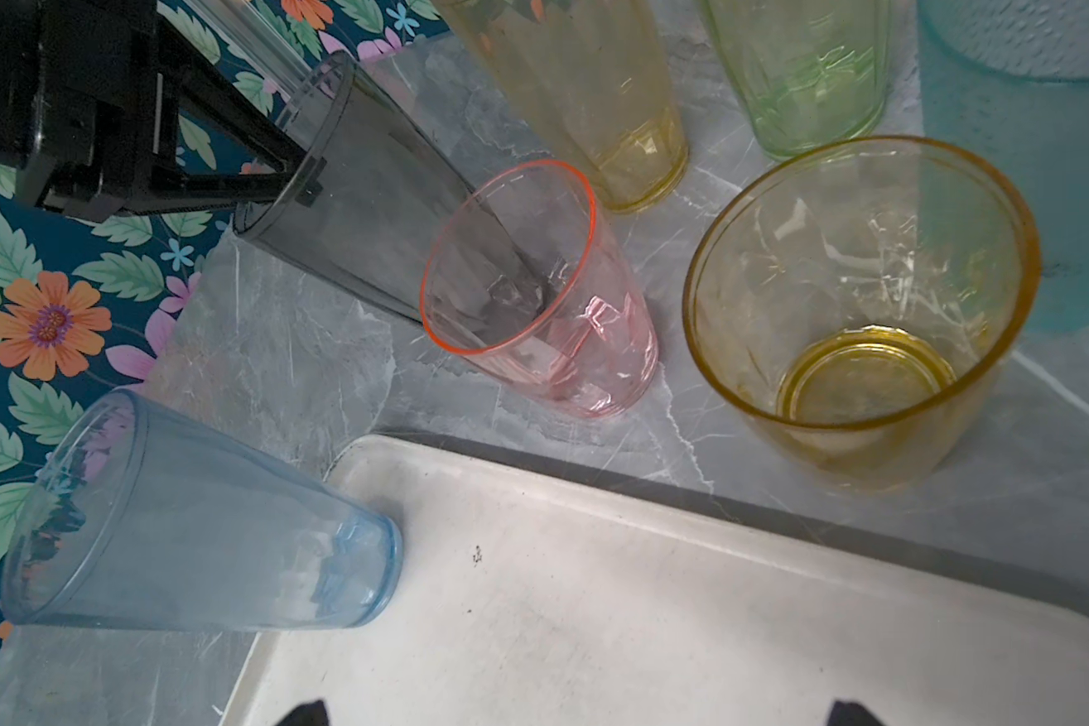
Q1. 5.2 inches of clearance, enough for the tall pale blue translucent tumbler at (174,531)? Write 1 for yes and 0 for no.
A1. 1

